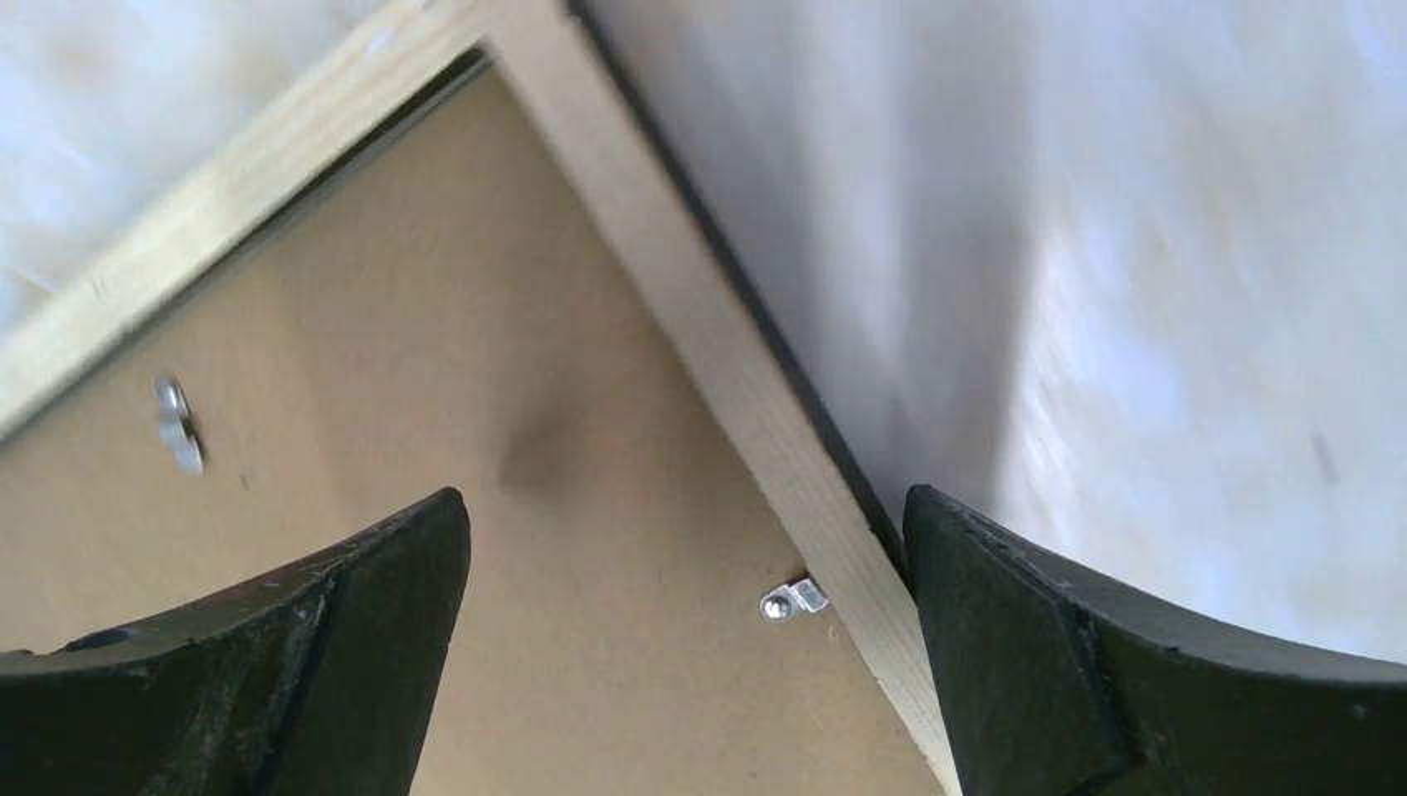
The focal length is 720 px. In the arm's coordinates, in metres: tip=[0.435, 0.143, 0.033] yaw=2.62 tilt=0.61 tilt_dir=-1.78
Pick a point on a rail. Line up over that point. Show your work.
Rail: pixel (730, 365)
Going straight down, the gripper lands at: (693, 486)
Offset right in the image: about 0.009 m
Offset up in the image: about 0.028 m
Image right, in the arm's axes = (cos(yaw), sin(yaw)) = (cos(2.62), sin(2.62)) = (-0.867, 0.498)
Image up, in the arm's axes = (-sin(yaw), cos(yaw)) = (-0.498, -0.867)
Move = offset right * image right + offset up * image up = 0.009 * (-0.867, 0.498) + 0.028 * (-0.498, -0.867) = (-0.022, -0.020) m
Goal = tip + move = (0.435, 0.143) + (-0.022, -0.020) = (0.413, 0.123) m
Length of the move = sqrt((-0.022)^2 + (-0.020)^2) = 0.030 m
Lined up before moving (within 0.02 m)? 0.030 >= 0.02, so no
